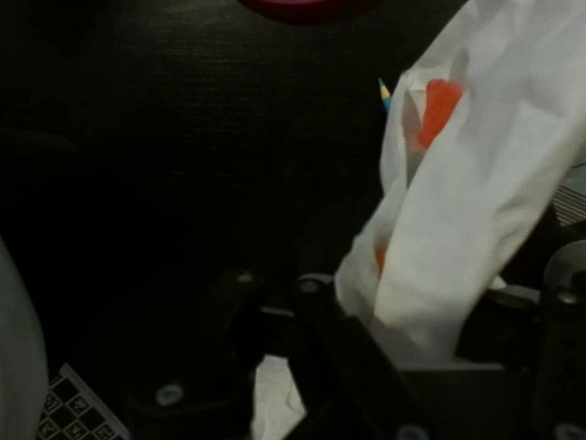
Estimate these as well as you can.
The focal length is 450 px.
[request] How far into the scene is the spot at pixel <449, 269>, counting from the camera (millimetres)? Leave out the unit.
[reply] 131
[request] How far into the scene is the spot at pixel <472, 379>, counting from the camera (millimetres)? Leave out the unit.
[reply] 92
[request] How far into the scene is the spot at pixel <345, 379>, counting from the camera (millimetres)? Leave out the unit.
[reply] 83
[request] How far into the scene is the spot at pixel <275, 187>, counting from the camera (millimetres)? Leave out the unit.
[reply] 368
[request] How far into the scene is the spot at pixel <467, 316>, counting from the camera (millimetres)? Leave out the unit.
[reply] 112
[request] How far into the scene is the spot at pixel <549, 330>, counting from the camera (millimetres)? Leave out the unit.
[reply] 99
